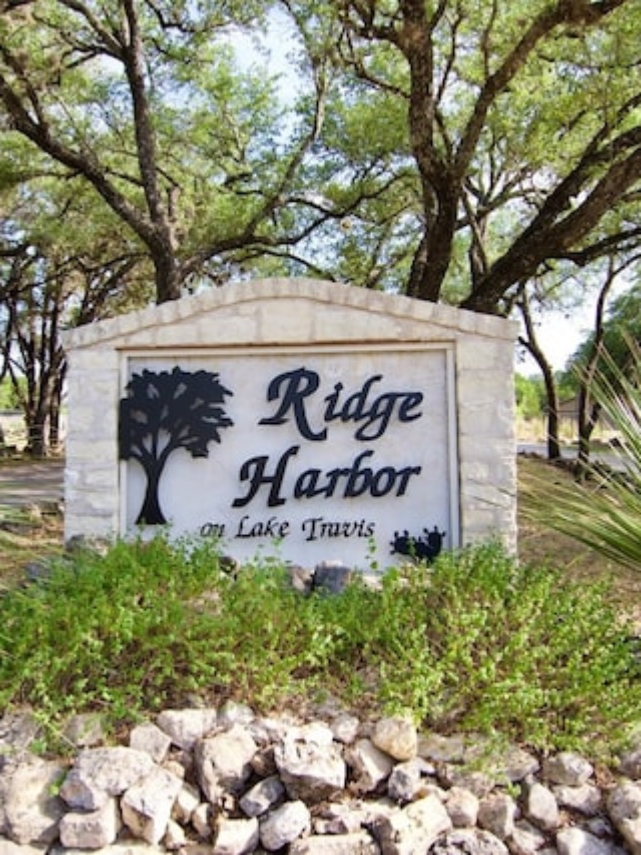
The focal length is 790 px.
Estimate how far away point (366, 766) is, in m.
2.799
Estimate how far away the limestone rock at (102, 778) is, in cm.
263.3
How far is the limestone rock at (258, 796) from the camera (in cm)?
269.9
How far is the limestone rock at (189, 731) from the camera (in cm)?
286.9
